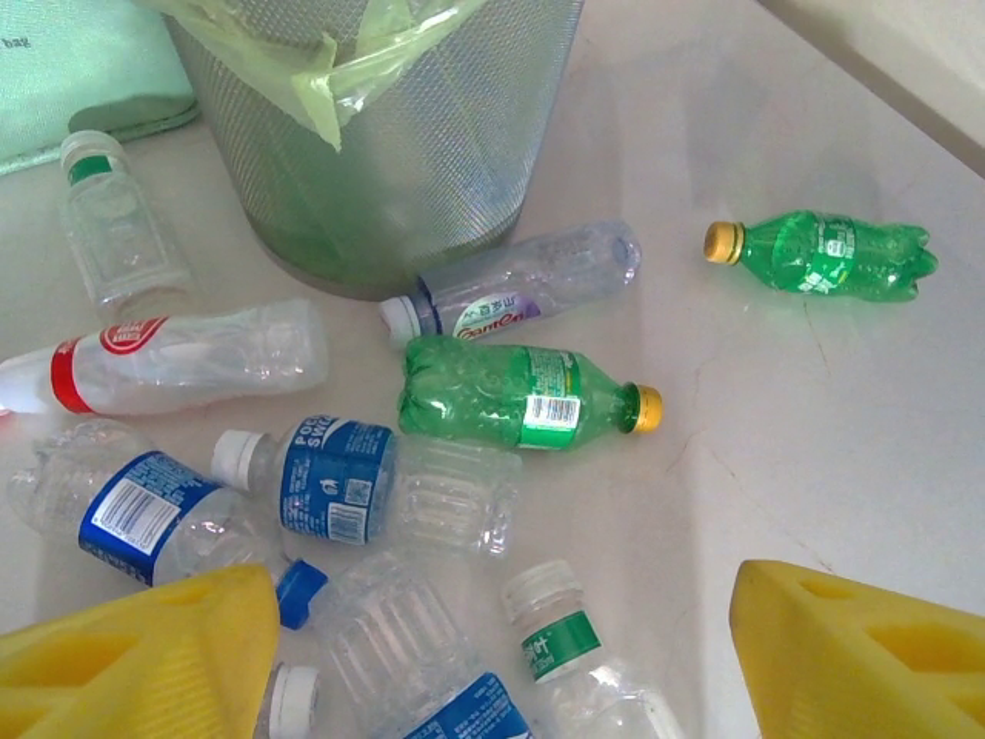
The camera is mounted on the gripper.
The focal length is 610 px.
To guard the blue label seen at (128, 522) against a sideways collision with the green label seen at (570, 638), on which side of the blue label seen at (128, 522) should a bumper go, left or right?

right

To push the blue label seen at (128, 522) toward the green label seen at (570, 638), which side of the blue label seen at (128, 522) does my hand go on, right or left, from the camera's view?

left

